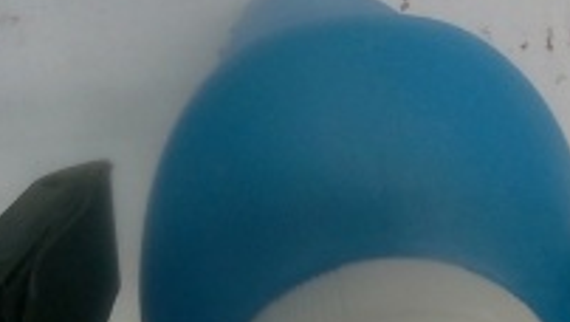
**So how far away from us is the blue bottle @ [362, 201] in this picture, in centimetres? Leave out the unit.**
7.0

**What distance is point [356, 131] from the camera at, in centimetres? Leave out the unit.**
7.3

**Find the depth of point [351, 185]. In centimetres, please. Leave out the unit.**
7.1

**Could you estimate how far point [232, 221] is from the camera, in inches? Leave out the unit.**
2.9

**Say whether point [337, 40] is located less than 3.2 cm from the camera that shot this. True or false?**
false

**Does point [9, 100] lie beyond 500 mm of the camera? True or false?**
false

